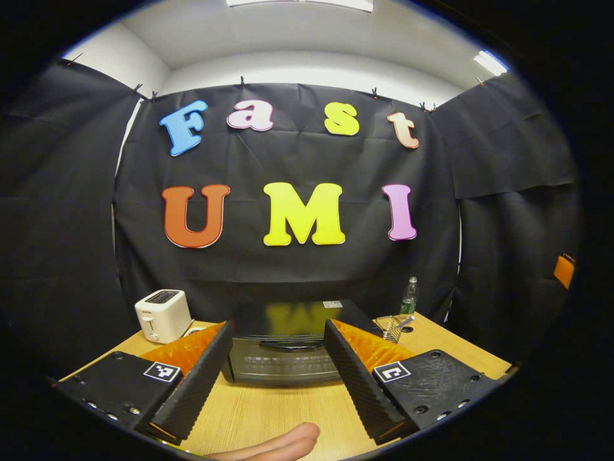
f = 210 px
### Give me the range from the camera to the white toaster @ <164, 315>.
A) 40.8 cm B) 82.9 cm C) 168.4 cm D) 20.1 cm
A

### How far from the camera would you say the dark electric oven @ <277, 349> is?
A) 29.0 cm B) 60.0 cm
A

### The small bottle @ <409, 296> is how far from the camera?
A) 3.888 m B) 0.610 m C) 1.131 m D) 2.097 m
B

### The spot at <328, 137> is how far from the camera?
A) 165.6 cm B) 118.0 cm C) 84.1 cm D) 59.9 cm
C

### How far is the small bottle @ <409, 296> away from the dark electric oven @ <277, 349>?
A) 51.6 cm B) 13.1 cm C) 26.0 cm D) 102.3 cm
A

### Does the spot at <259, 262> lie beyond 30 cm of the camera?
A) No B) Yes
B

